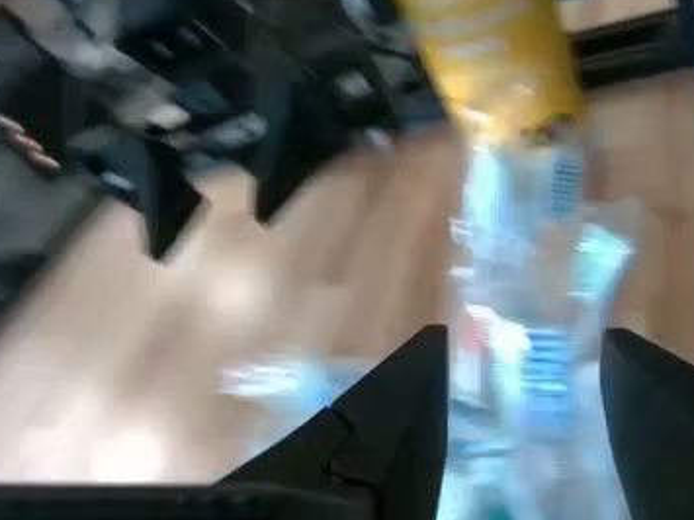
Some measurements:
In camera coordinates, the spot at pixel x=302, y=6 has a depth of 384 mm.
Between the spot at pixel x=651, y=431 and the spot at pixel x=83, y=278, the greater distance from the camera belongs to the spot at pixel x=83, y=278.
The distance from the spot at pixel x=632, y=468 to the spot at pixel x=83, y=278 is 748 mm.
